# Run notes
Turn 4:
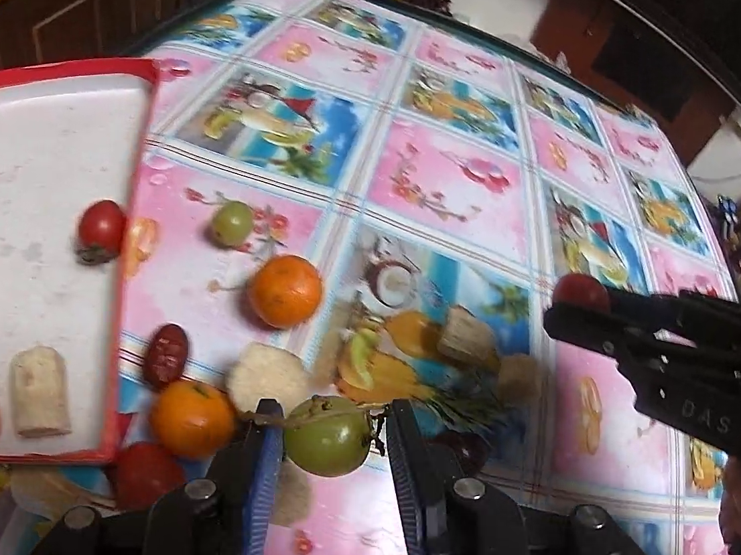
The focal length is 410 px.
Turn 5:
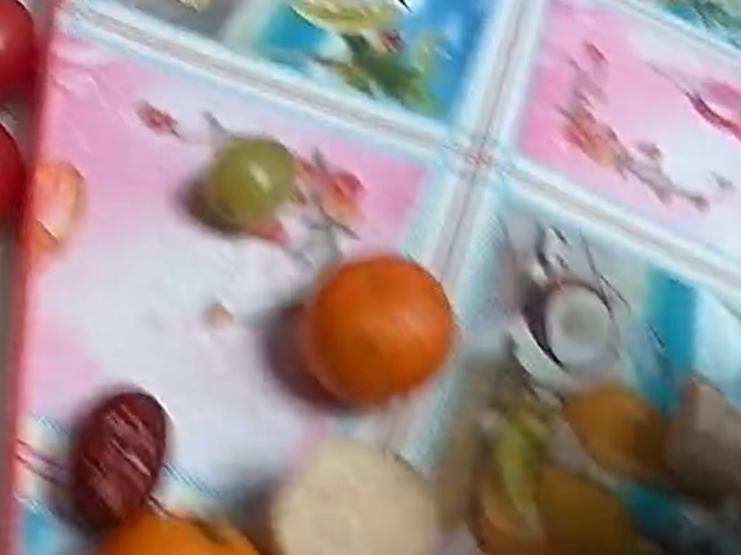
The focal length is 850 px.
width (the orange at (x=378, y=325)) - 3.5 cm
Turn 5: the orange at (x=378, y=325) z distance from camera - 18.2 cm
